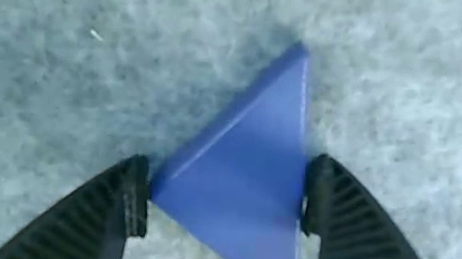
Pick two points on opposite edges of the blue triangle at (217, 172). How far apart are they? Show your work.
Real size ≈ 3.1 cm
Edge pixels: (160, 168), (302, 178)
Size in the image = sqrt((302 - 160)^2 + (178 - 168)^2) = 142 px
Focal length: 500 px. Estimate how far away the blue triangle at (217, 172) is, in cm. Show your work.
Distance = focal length * real size / size in the image = 500 * 3.1 / 142 = 10.9 cm
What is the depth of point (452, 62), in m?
0.106
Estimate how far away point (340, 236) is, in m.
0.094
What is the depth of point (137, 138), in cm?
11.7
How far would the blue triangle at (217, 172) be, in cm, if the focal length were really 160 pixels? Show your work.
Distance = focal length * real size / size in the image = 160 * 3.1 / 142 = 3.5 cm
